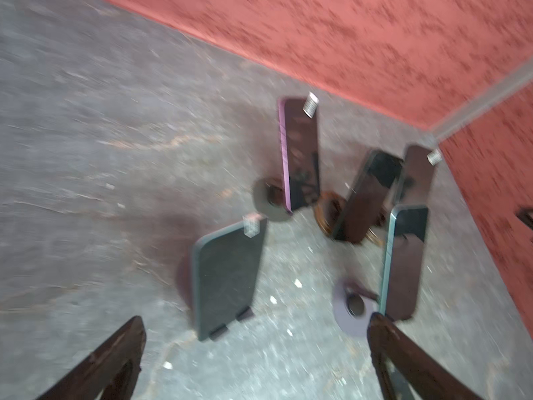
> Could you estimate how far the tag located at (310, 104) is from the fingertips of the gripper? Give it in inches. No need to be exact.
11
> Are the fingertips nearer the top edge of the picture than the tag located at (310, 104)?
no
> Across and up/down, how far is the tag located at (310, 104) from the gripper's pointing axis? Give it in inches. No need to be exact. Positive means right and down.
[3, -2]
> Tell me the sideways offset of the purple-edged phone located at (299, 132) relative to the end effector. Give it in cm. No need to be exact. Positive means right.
6
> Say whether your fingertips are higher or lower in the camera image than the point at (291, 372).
higher
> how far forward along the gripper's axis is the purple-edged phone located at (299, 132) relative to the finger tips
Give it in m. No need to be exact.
0.25
